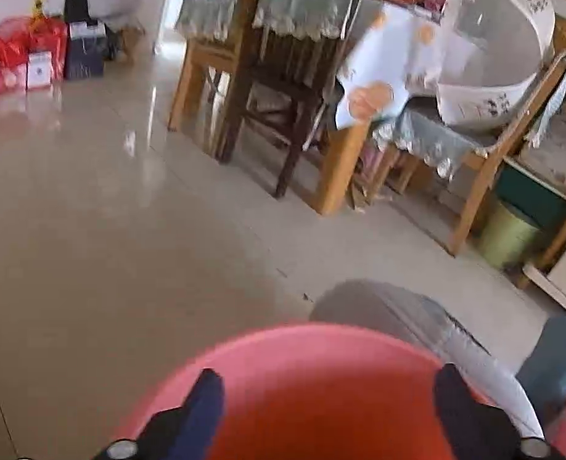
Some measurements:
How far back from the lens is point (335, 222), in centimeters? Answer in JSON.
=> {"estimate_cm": 135.7}
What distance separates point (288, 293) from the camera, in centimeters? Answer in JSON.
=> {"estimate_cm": 100.6}
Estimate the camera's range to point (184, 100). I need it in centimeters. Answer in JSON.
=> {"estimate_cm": 189.5}
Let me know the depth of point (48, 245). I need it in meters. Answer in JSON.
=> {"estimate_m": 0.952}
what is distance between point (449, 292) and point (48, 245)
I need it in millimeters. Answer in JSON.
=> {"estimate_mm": 1269}
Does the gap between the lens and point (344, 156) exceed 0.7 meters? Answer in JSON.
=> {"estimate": true}
